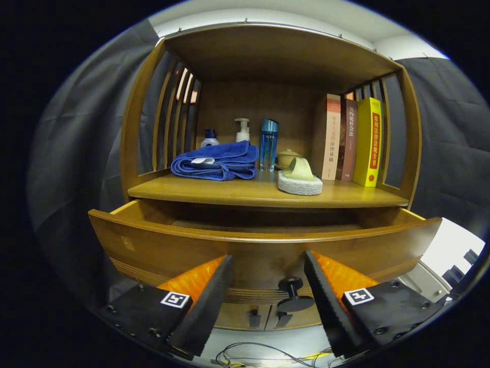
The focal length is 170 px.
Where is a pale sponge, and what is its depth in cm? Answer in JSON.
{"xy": [299, 183], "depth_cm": 27.9}
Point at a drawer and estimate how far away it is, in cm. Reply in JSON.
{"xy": [161, 236], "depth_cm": 14.5}
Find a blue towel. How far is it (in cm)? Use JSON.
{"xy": [234, 155], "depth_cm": 37.8}
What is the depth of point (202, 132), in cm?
57.0
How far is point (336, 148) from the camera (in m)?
0.440
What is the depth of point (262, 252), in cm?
15.5
